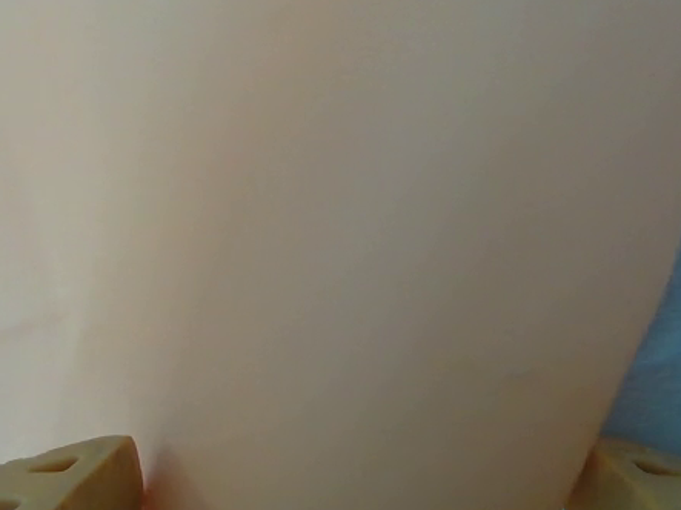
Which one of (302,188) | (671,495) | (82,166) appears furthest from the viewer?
(82,166)

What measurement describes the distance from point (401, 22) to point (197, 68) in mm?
39

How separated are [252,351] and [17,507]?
0.147ft

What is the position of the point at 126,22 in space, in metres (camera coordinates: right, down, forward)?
(-0.040, -0.043, 0.112)

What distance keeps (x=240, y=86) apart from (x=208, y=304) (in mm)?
40

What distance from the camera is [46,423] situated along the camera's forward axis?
15.0cm

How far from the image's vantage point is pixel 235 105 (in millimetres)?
104

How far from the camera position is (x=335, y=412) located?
101 mm

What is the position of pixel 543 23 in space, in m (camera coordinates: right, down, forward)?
(0.027, -0.031, 0.080)

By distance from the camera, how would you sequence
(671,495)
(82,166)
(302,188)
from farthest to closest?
(82,166)
(302,188)
(671,495)

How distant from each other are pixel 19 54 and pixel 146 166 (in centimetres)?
4.0

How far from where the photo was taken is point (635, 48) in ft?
0.249

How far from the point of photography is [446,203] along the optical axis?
0.089 metres

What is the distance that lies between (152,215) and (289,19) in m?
0.047

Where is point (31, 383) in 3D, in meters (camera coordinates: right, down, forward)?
(-0.076, 0.032, 0.149)

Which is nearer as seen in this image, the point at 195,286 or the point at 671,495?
the point at 671,495

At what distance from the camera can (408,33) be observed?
0.088m

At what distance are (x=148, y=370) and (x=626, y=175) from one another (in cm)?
9.6

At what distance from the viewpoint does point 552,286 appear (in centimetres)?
8.5

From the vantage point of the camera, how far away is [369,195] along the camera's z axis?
0.308ft

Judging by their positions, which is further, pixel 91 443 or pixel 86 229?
pixel 86 229

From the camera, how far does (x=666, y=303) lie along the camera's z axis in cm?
8.2

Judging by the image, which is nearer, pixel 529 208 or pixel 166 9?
pixel 529 208
